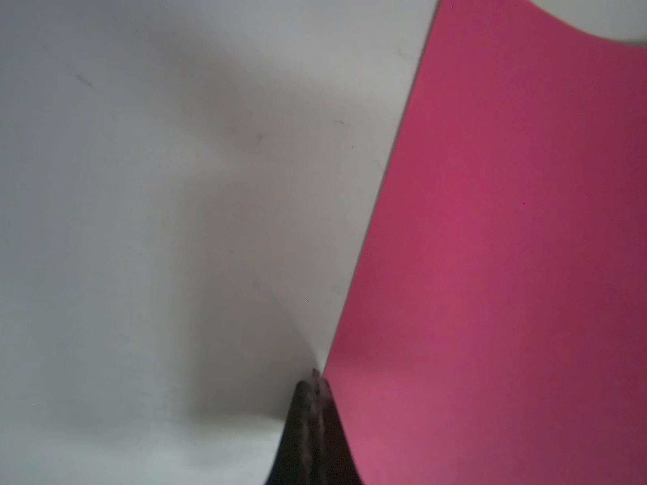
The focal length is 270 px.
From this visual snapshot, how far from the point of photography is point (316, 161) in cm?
9.0

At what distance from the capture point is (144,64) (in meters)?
0.077

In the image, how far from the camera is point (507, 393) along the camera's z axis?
116mm

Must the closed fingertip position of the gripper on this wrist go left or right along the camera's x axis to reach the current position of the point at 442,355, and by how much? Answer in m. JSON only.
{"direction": "right", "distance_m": 0.050}

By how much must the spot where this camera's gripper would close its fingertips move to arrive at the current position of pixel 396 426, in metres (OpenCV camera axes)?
(0.033, 0.017, 0.011)

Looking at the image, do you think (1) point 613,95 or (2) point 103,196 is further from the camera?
(1) point 613,95

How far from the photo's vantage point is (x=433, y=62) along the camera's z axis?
0.095 m

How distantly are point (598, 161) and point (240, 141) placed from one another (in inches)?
5.41

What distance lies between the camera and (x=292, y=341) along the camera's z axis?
9.5cm

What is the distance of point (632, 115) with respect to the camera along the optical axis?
0.114m

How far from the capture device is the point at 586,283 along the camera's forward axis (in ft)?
0.385

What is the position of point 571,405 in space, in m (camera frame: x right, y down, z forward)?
(0.107, 0.066, 0.125)

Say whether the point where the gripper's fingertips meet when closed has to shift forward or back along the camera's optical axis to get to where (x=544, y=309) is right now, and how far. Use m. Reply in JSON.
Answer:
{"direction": "forward", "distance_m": 0.018}

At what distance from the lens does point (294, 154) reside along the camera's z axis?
0.291 ft

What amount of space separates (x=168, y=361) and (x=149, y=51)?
0.296 feet

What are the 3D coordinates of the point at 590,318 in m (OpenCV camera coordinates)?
(0.111, 0.030, 0.120)

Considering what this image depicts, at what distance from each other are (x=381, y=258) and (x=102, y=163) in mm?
93

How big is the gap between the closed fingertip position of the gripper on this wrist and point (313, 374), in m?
0.005

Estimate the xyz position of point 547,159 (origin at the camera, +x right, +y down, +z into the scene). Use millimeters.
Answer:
(85, -30, 107)

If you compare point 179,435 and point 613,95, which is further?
point 613,95

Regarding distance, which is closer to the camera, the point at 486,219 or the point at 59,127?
the point at 59,127

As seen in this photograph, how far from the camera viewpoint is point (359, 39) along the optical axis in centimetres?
8.9

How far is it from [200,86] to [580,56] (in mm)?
139

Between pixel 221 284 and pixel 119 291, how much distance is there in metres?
0.030
